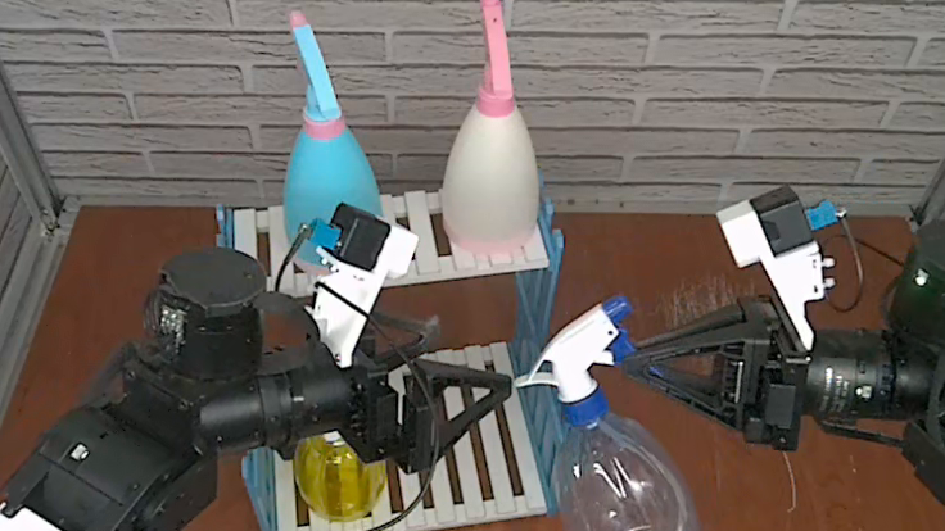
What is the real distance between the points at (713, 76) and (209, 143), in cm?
63.2
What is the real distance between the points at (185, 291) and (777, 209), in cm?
33.4
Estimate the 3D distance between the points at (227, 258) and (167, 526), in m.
0.145
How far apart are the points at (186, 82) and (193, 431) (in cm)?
73.1
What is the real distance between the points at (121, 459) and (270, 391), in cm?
9.7
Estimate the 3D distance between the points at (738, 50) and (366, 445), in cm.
76.1
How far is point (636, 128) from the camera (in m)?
1.177
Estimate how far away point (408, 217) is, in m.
0.840
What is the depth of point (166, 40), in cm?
107.2
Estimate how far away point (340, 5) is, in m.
1.040
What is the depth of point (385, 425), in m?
0.556
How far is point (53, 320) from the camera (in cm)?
111.8
